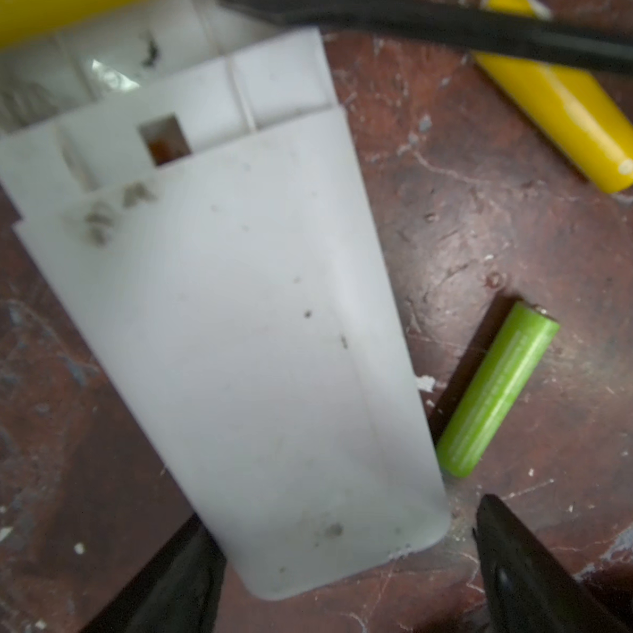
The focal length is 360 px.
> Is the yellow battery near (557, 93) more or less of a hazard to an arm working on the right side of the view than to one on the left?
more
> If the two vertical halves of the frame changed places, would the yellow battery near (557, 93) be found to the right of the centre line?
no
